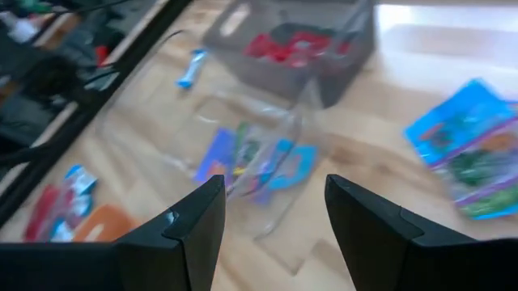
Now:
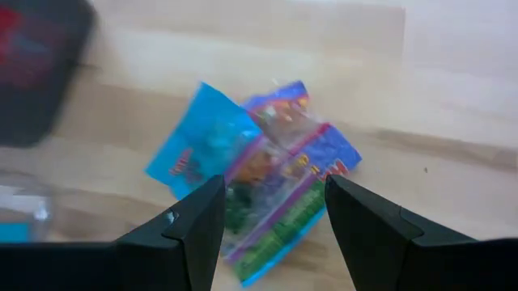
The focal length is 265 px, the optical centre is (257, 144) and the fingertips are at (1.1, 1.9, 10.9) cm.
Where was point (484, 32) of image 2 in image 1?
out of view
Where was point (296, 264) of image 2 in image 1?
out of view
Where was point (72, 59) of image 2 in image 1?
[358, 65]
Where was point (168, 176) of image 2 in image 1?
[417, 140]
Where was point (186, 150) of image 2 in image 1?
[436, 124]
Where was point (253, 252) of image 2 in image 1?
[486, 201]
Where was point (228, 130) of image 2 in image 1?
[484, 113]
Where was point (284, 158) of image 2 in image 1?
out of view
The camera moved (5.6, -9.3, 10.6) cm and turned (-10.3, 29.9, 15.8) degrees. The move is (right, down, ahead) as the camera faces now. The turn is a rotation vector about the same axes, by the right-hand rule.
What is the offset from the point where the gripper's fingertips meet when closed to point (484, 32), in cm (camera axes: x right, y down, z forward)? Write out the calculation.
Same point in image 1: out of view, so can't triangulate
Estimated depth ≈ 16.9 cm
Right of the camera ≈ 14.7 cm
Down from the camera ≈ -7.2 cm
From the fingertips = (right, down, depth) − fingertips = (14.7, -7.2, 16.9) − (1.1, 1.9, 10.9) = (13.6, -9.1, 6.0) cm
Between the fingers? no
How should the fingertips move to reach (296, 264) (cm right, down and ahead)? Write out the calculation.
Same point in image 1: out of view, so can't triangulate
Estimated depth ≈ 15.2 cm
Right of the camera = (x − centre x) × depth ÷ focal length = (296 − 257) × 15.2 ÷ 265 = 2.2 cm
Down from the camera = (y − centre y) × depth ÷ focal length = (264 − 144) × 15.2 ÷ 265 = 6.9 cm
From the fingertips = (right, down, depth) − fingertips = (2.2, 6.9, 15.2) − (1.1, 1.9, 10.9) = (1.1, 5.0, 4.3) cm
Between the fingers? no
